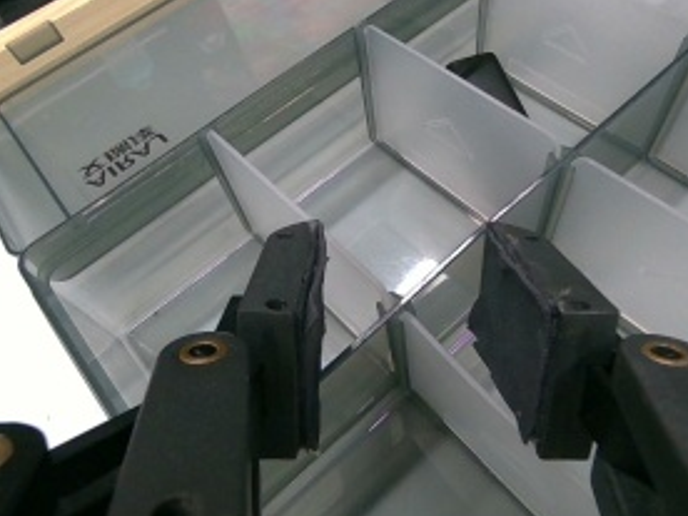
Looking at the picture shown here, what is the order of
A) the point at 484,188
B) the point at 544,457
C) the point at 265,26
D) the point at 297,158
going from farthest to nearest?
1. the point at 265,26
2. the point at 297,158
3. the point at 484,188
4. the point at 544,457

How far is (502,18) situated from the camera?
0.533 feet

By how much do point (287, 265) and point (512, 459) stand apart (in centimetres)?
5.2

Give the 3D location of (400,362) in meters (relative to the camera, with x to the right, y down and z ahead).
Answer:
(0.011, 0.020, 0.104)

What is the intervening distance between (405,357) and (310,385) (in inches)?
1.17

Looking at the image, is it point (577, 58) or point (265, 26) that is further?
point (265, 26)

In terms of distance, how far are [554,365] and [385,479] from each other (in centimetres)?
6.6

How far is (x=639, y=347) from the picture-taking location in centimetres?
6.0

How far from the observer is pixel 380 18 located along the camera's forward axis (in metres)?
0.141

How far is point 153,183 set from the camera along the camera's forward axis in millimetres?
122

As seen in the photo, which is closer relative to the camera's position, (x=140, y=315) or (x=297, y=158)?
(x=140, y=315)

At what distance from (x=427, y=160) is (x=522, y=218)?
0.156 feet

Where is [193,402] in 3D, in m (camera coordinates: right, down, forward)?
(-0.016, 0.015, 0.057)

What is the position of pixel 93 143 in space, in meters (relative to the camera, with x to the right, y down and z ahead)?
(-0.088, -0.040, 0.194)

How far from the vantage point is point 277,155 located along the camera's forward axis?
175 mm

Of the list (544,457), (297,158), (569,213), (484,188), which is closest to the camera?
(544,457)

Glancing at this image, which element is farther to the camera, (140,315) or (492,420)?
(140,315)

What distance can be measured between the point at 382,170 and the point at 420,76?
0.133 ft

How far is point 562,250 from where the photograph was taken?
123 mm

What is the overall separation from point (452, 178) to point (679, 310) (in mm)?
65

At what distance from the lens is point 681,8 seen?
187 mm

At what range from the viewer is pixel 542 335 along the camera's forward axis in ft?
0.219

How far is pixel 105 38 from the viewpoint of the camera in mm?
226
